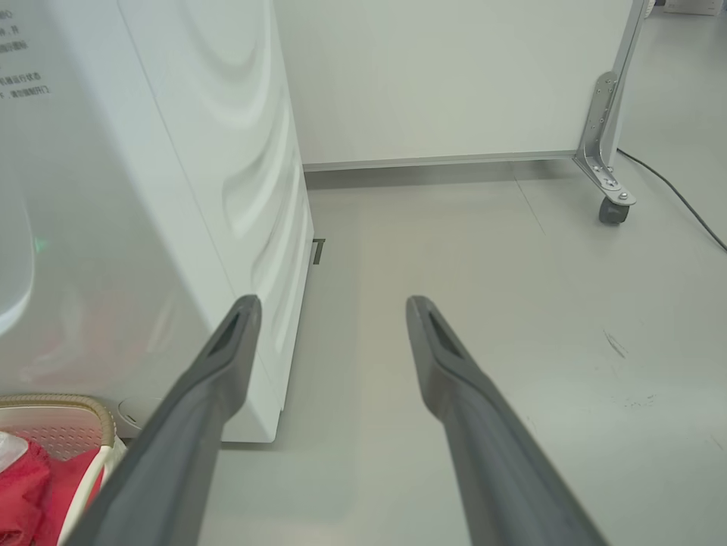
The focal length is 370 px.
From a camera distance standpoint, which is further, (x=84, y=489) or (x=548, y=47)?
(x=548, y=47)

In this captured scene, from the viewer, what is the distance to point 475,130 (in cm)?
72.0

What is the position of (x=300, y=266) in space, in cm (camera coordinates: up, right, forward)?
(0.9, -9.5, 54.5)

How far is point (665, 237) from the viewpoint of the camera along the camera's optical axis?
64.2 cm

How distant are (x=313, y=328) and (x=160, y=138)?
0.376m

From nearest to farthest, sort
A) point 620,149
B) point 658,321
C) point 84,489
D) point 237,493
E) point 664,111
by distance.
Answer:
point 84,489
point 237,493
point 658,321
point 620,149
point 664,111

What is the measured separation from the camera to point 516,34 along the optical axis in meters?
0.610

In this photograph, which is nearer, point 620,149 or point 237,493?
point 237,493

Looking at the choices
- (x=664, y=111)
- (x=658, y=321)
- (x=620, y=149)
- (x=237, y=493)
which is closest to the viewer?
(x=237, y=493)

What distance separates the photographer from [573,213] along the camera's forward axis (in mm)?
706

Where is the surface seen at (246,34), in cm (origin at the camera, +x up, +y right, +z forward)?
(22.2, -10.8, 33.1)

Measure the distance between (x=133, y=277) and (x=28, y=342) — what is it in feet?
0.451

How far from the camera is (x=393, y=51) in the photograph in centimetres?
62.2

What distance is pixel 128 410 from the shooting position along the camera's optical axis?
0.331m

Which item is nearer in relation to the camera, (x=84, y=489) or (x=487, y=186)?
(x=84, y=489)

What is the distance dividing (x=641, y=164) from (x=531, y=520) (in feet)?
3.202

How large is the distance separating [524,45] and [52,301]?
0.724 m

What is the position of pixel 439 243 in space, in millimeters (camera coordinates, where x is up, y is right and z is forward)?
(49, 128, 661)

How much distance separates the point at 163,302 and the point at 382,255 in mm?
452

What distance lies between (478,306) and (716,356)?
0.888 ft

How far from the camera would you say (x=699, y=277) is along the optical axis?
0.572 metres

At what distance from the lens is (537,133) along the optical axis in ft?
2.381

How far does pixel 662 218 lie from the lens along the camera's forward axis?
0.679 metres
